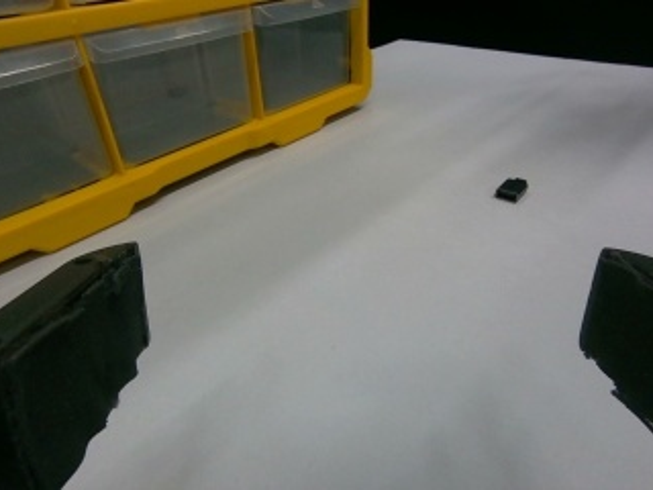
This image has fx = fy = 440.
Prompt: Depth to the point at (221, 254), please. Use meters. Round it.
Response: About 0.25 m

Prompt: Depth to the point at (288, 213), please. Use meters. Round it.
Response: About 0.28 m

Prompt: Depth to the point at (190, 260), please. Use meters. Round it.
Response: About 0.25 m

Prompt: Depth to the point at (176, 248), please. Use meters. Round it.
Response: About 0.26 m

Prompt: Depth to the point at (325, 460), please. Use meters. Round it.
Response: About 0.15 m

Prompt: Depth to the point at (254, 92), please. Use meters. Round it.
Response: About 0.34 m

